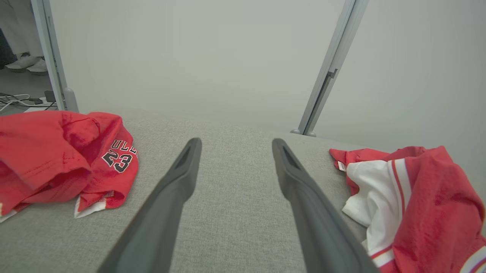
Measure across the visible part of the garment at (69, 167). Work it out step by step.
Real span: about 10.4 cm
Endpoints: (69, 111), (69, 200)
Span in pixels = 200 - 111 = 89 px
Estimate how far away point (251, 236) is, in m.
0.211
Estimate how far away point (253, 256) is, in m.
0.193
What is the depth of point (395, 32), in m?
0.587
